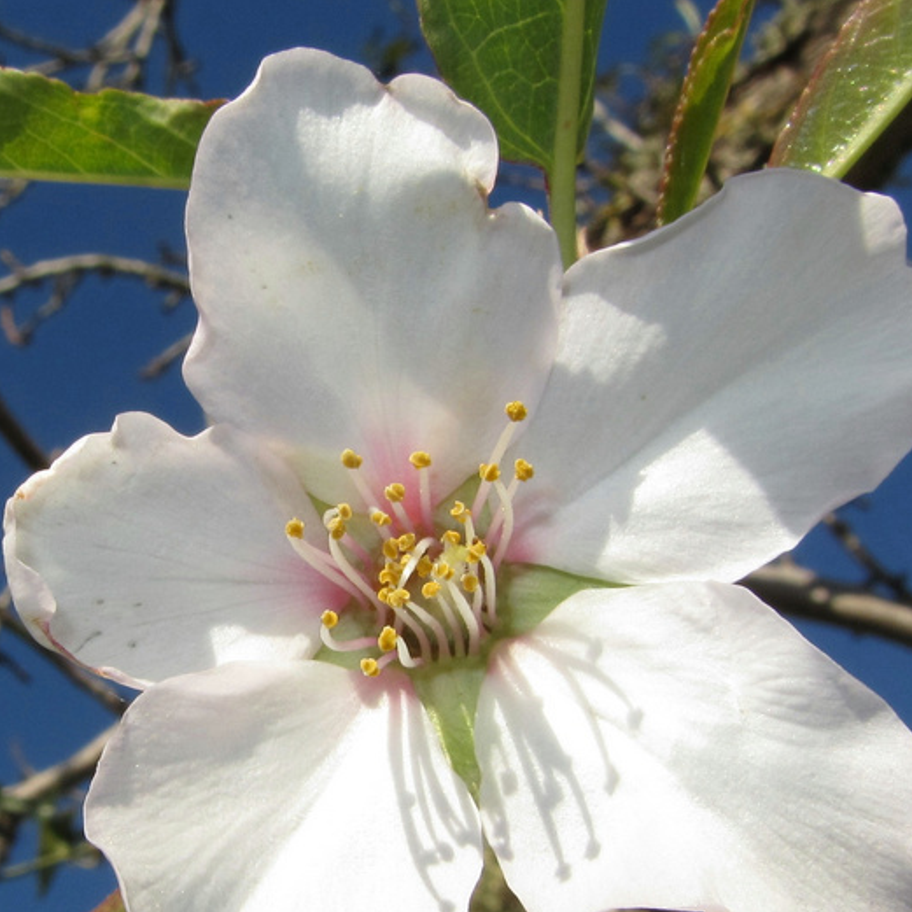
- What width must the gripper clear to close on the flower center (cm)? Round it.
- 1 cm
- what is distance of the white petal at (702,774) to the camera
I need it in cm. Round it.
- 6 cm
